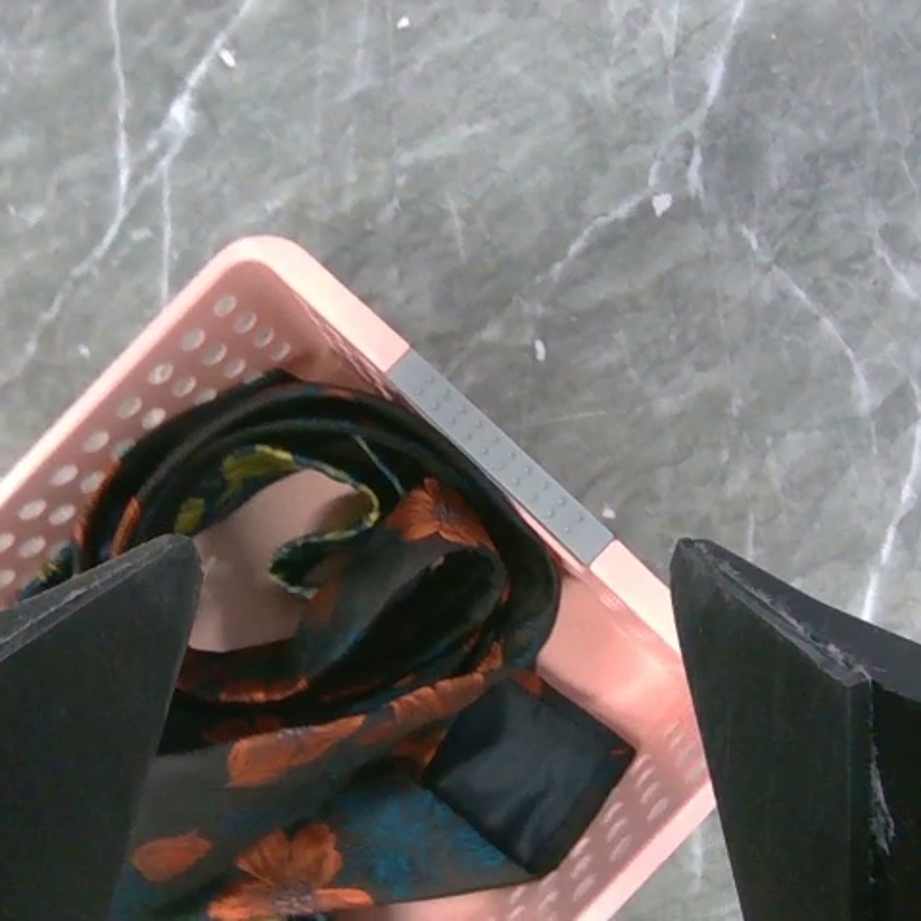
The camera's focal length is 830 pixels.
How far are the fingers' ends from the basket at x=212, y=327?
6.0 inches
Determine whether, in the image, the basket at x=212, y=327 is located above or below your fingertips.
above
